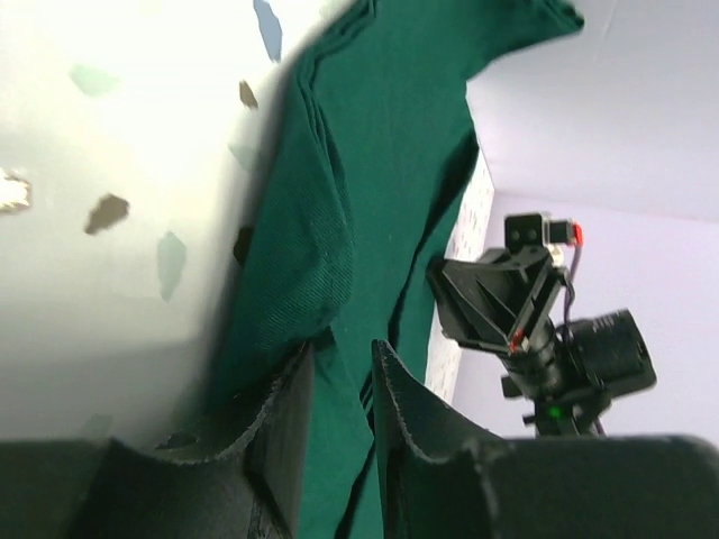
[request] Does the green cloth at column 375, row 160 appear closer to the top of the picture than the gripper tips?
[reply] Yes.
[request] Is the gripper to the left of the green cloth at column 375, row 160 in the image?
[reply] Yes.
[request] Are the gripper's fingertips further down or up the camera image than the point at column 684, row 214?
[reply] Down.
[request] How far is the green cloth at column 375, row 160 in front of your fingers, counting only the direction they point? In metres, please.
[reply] 0.068 metres.
